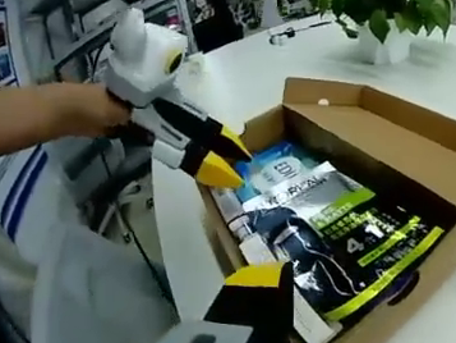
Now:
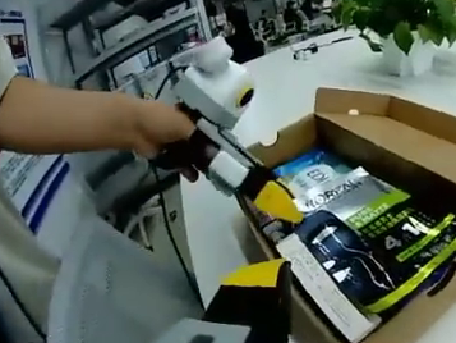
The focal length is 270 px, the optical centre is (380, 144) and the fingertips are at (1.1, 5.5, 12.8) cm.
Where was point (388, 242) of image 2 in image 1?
[350, 245]
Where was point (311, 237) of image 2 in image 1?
[272, 237]
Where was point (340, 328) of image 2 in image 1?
[301, 334]
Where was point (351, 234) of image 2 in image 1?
[312, 235]
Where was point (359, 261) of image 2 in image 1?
[320, 265]
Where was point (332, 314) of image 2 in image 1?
[294, 319]
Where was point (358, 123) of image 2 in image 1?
[326, 115]
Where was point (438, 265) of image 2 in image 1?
[402, 271]
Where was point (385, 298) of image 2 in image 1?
[346, 305]
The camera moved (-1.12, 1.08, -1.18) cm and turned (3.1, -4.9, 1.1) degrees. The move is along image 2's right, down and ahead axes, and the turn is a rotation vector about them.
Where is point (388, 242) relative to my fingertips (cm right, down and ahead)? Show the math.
In image 1: (350, 245)
Lens distortion: small
Without the rotation = (350, 245) rotated by (-3.1, 4.9, -1.1) degrees = (375, 262)
Disparity in y = 262 - 242 = 20 px
Pixels from centre = 262 - 144 = 118 px
Depth = (focal length × move down - pixels from centre × move ahead) / disparity = (270 × 1.08 - 118 × (-1.18)) / 20 = (291.6 - (-139.24)) / 20 = 430.84 / 20 = 21.5 cm
Right of the camera ≈ 0.7 cm
Down from the camera ≈ 8.2 cm
Offset = (right, down, depth) - fingertips = (0.7, 8.2, 21.5) - (1.1, 5.5, 12.8) = (-0.4, 2.7, 8.7) cm
If I closed now, would that point be between the fingertips? no
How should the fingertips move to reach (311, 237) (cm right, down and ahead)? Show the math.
In image 1: (272, 237)
Lens distortion: too large to triangulate
Estimated depth ≈ 22.2 cm
Right of the camera ≈ -6.1 cm
Down from the camera ≈ 8.1 cm
Offset = (right, down, depth) - fingertips = (-6.1, 8.1, 22.2) - (1.1, 5.5, 12.8) = (-7.2, 2.6, 9.4) cm
If I closed now, would that point be between the fingertips? no
